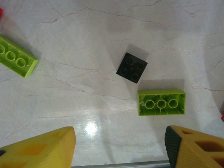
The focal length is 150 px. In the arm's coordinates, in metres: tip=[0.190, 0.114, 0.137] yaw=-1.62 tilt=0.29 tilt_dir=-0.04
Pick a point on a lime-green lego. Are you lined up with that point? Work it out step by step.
Lime-green lego: at (161, 102)
Going straight down, the gripper lands at: (119, 88)
Gap right in the picture ≈ 0.059 m
Gap up in the picture ≈ -0.018 m
Picture right, in the arm's axes = (cos(yaw), sin(yaw)) = (cos(-1.62), sin(-1.62)) = (-0.049, -0.999)
Picture up, in the arm's axes = (-sin(yaw), cos(yaw)) = (0.999, -0.049)
Move = gap right × picture right + gap up × picture up = 0.059 × (-0.049, -0.999) + (-0.018) × (0.999, -0.049) = (-0.021, -0.058) m
Target = tip + move = (0.190, 0.114) + (-0.021, -0.058) = (0.169, 0.056) m
Distance to move = √((-0.021)² + (-0.058)²) = 0.062 m
Lined up (within 0.02 m)? 0.062 ≥ 0.02, so no
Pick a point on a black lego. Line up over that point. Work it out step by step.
Black lego: at (132, 67)
Going straight down, the gripper lands at: (119, 88)
Gap right in the picture ≈ 0.016 m
Gap up in the picture ≈ 0.032 m
Picture right, in the arm's axes = (cos(yaw), sin(yaw)) = (cos(-1.62), sin(-1.62)) = (-0.049, -0.999)
Picture up, in the arm's axes = (-sin(yaw), cos(yaw)) = (0.999, -0.049)
Move = gap right × picture right + gap up × picture up = 0.016 × (-0.049, -0.999) + 0.032 × (0.999, -0.049) = (0.031, -0.018) m
Target = tip + move = (0.190, 0.114) + (0.031, -0.018) = (0.221, 0.096) m
Distance to move = √(0.031² + (-0.018)²) = 0.036 m
Already lined up (within 0.02 m)? 0.036 ≥ 0.02, so no
